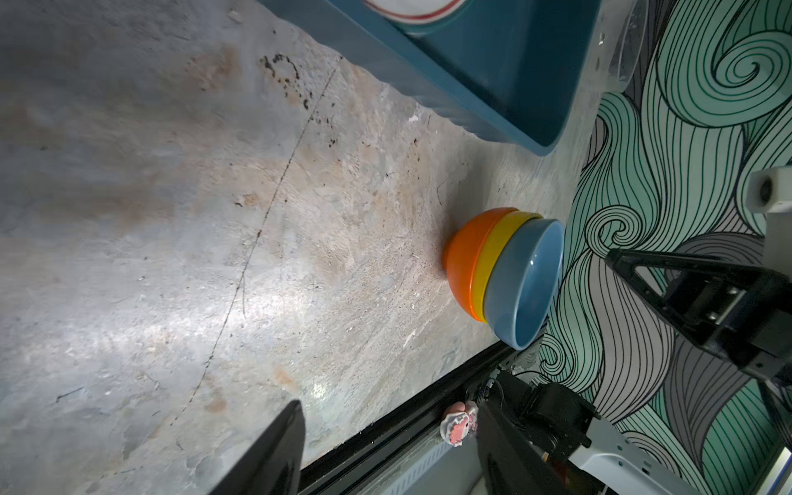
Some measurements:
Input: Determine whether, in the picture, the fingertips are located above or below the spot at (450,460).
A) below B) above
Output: B)
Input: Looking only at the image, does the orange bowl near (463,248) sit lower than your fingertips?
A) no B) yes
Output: A)
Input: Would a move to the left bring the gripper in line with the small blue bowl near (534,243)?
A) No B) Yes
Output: A)
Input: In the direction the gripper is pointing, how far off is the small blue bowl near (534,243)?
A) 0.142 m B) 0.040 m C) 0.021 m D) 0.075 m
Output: A)
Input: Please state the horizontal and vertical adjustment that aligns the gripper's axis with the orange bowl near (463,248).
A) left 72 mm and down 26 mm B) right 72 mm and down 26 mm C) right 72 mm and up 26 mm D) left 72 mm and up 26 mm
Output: B)
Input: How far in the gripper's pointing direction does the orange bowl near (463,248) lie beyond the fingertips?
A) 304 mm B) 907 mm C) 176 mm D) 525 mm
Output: C)
